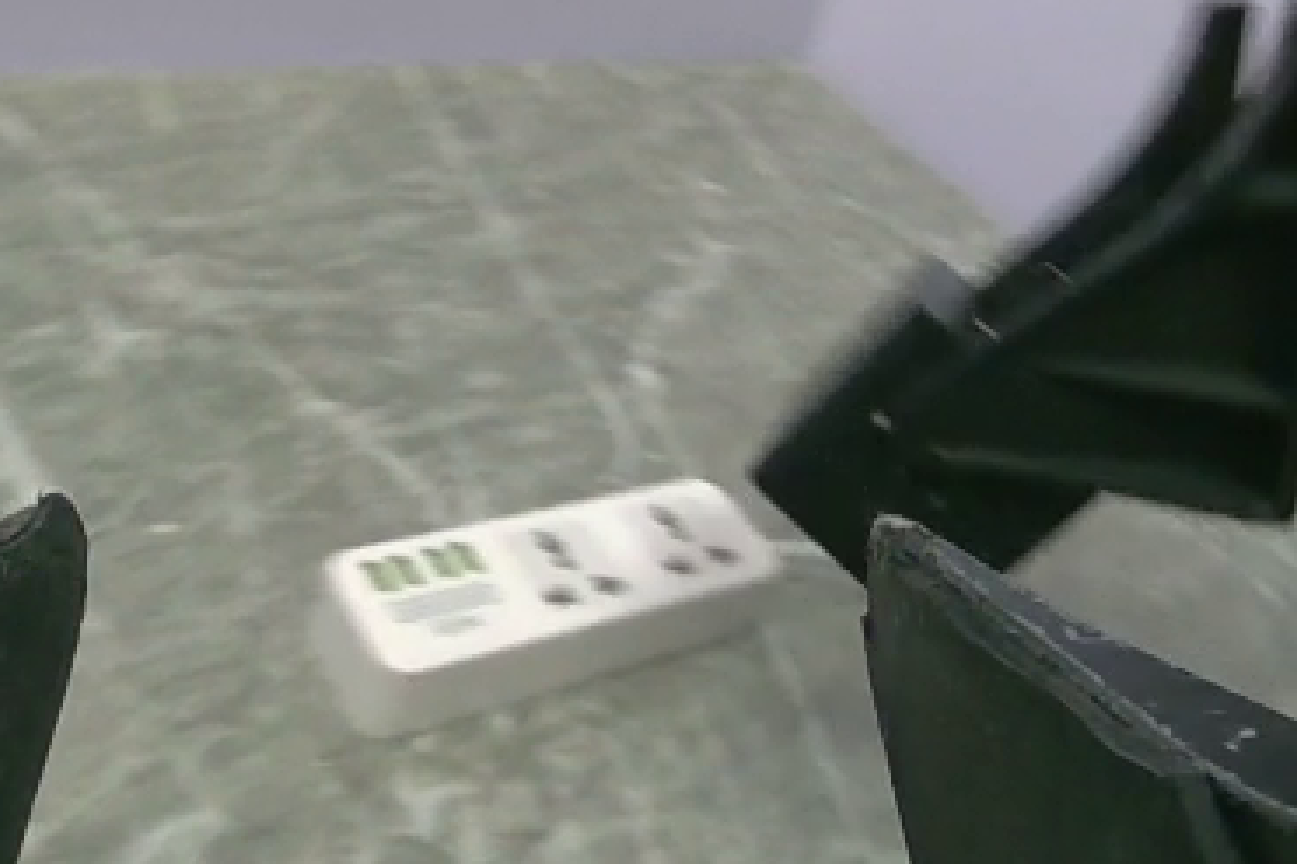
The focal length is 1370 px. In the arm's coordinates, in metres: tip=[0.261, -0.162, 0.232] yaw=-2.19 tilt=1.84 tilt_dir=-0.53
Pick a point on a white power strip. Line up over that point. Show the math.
White power strip: at (438, 627)
Where the gripper would land: below the image
Error right in the image: about 0.035 m
Error up in the image: about 0.177 m
Image right, in the arm's axes = (cos(yaw), sin(yaw)) = (cos(-2.19), sin(-2.19)) = (-0.580, -0.814)
Image up, in the arm's axes = (-sin(yaw), cos(yaw)) = (0.814, -0.580)
Move = error right * image right + error up * image up = 0.035 * (-0.580, -0.814) + 0.177 * (0.814, -0.580) = (0.124, -0.131) m
Goal = tip + move = (0.261, -0.162) + (0.124, -0.131) = (0.385, -0.293) m
Length of the move = sqrt(0.124^2 + (-0.131)^2) = 0.180 m
Lined up before moving (within 0.02 m)? 0.180 >= 0.02, so no
